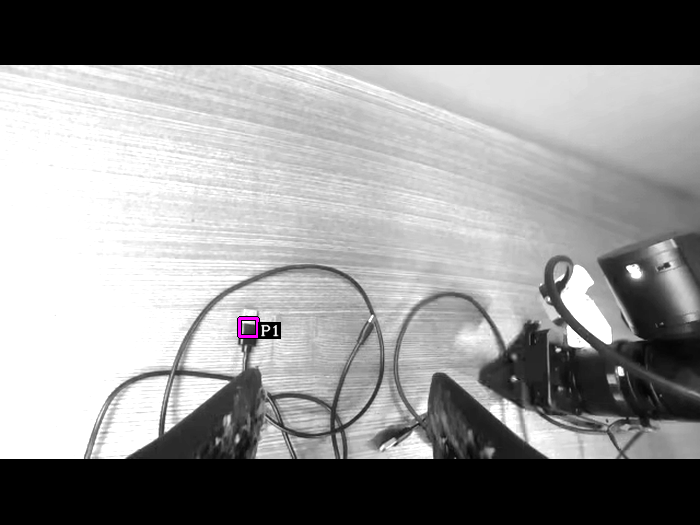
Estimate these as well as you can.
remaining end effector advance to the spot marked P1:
16.4 centimeters
